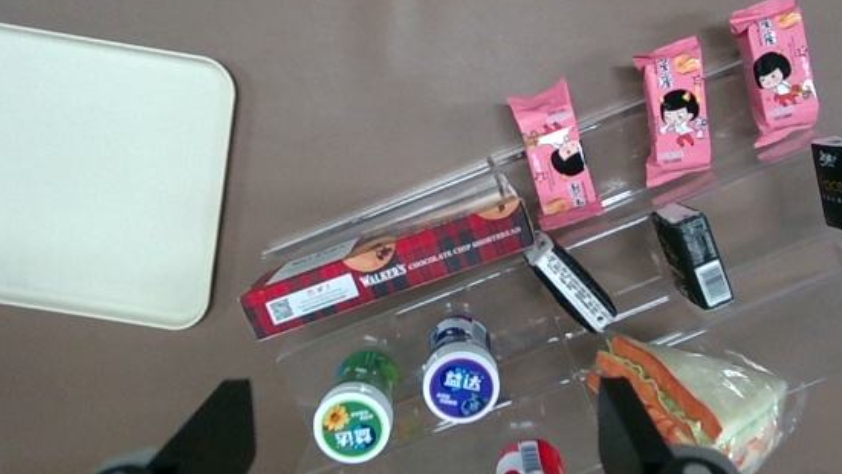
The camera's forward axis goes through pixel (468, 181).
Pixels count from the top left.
Input: Locate the sandwich relative to the gripper fingertips. Express the answer as x, y, z in cm on the camera axes x right, y down, z forward.
Output: (15.6, 7.7, 20.8)
